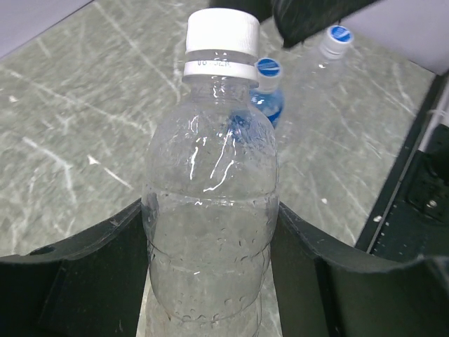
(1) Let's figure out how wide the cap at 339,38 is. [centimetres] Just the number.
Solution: 3.0
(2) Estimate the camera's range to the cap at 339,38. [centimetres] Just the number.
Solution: 30.6
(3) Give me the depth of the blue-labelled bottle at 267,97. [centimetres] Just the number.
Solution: 30.3
